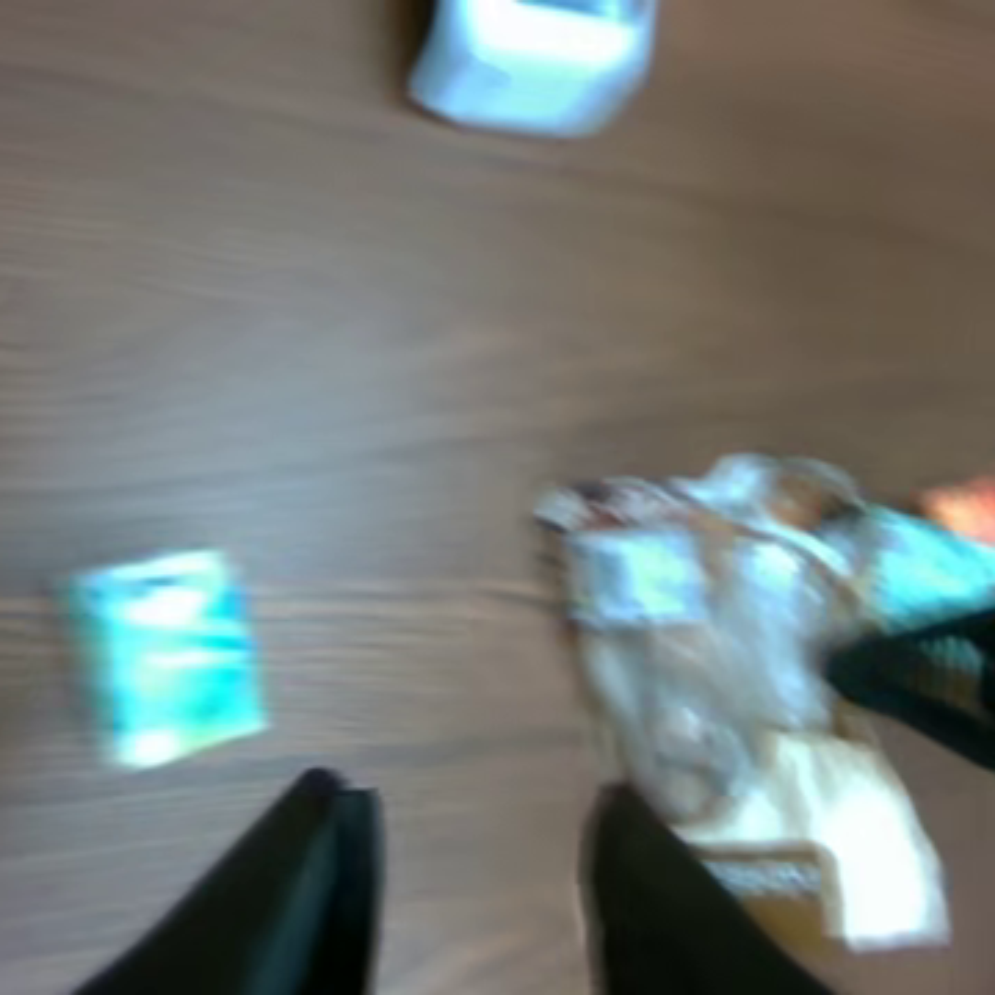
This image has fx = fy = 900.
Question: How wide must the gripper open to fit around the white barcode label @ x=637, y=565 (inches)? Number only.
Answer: 1.8

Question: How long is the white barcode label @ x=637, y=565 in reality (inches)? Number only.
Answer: 2.6

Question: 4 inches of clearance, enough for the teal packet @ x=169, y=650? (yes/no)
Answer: Yes.

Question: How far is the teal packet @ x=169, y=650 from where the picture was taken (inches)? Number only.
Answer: 13.2

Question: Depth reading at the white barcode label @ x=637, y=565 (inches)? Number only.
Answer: 17.3

